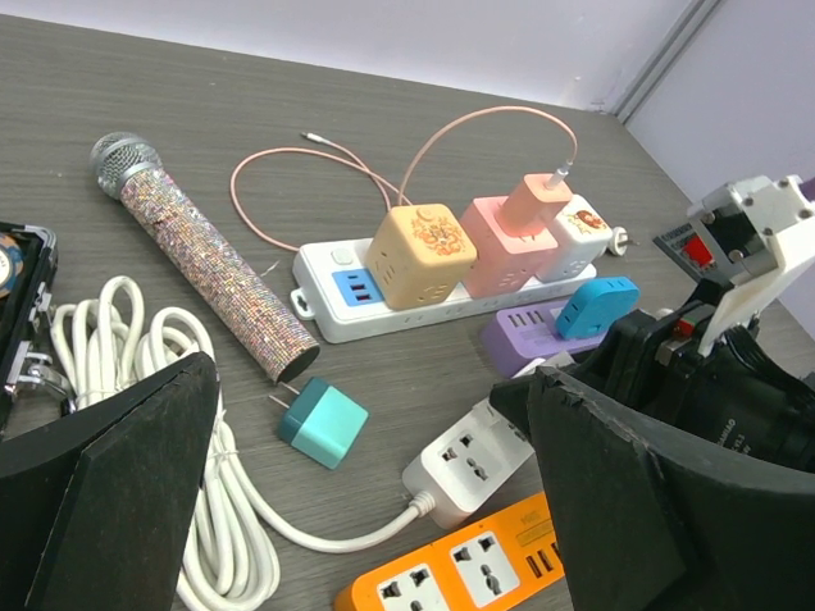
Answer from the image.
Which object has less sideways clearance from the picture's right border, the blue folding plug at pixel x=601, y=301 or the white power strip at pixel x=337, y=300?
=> the blue folding plug
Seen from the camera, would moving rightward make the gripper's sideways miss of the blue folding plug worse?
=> no
